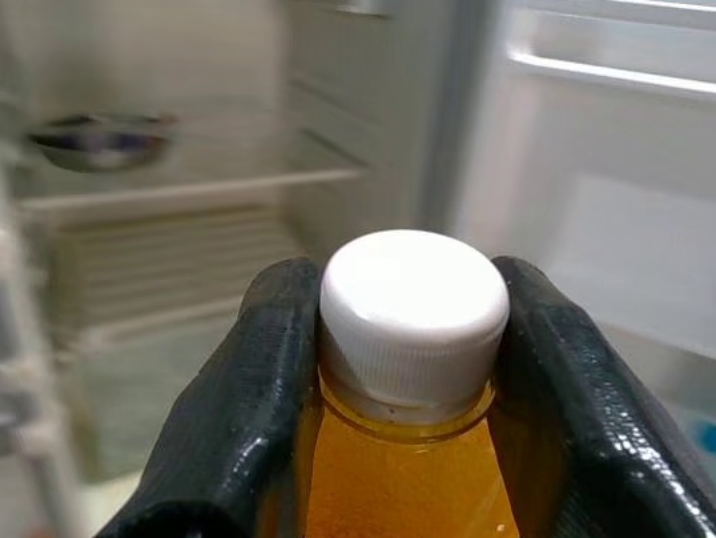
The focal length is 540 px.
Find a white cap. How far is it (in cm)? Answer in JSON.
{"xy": [414, 301], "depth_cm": 7.5}
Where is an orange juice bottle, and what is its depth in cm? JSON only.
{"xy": [407, 498], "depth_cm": 8.7}
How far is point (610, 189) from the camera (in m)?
0.486
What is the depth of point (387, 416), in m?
0.078
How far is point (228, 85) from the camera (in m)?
0.858
